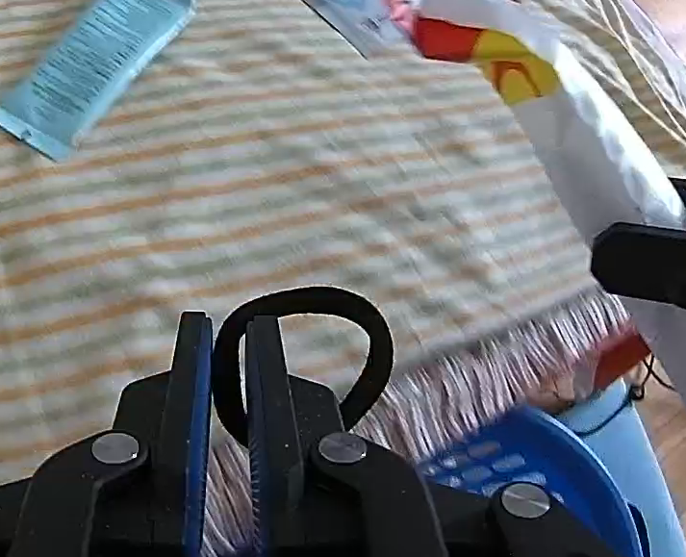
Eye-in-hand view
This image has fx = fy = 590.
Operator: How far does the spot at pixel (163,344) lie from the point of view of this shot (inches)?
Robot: 7.0 in
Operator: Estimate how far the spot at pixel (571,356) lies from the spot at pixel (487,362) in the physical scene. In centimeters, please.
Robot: 4.6 cm
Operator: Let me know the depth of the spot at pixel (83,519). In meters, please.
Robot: 0.065 m
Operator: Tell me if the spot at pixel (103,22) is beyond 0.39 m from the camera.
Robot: no
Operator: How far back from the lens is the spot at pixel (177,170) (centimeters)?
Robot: 20.0 cm
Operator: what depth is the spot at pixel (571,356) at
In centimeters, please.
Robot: 23.8 cm
